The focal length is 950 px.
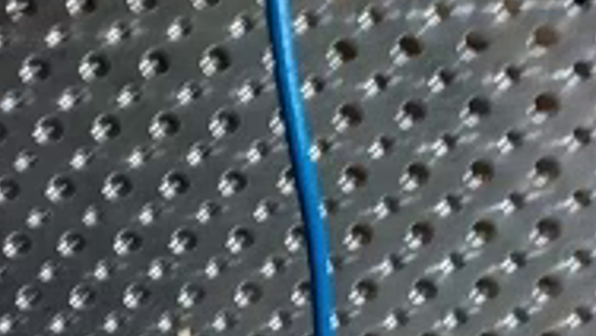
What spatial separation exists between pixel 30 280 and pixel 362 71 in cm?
14.0

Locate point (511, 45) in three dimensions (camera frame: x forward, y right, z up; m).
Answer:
(0.286, 0.063, 0.036)

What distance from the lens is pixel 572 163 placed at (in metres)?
0.291

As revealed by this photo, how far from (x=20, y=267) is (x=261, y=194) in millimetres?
92

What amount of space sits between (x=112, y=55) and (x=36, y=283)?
0.287ft

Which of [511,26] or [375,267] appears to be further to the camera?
[375,267]

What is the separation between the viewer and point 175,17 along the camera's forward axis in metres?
0.303

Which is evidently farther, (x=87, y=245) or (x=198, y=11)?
(x=87, y=245)

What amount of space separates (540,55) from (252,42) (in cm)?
8.7

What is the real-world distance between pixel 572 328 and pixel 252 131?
122 mm

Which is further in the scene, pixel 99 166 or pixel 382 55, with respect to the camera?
pixel 99 166

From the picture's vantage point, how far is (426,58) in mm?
291

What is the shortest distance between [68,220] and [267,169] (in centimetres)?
7.3

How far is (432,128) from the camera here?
0.297m

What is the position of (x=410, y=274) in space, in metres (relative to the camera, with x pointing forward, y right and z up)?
(0.311, 0.037, -0.035)

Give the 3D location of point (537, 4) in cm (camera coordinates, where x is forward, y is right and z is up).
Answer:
(28.1, 7.0, 4.7)

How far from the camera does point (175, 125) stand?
0.316 metres

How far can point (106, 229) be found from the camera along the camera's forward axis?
32.7 cm

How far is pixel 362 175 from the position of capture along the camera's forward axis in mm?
309

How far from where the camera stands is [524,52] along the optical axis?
11.23 inches

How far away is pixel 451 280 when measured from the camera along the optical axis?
1.013 ft
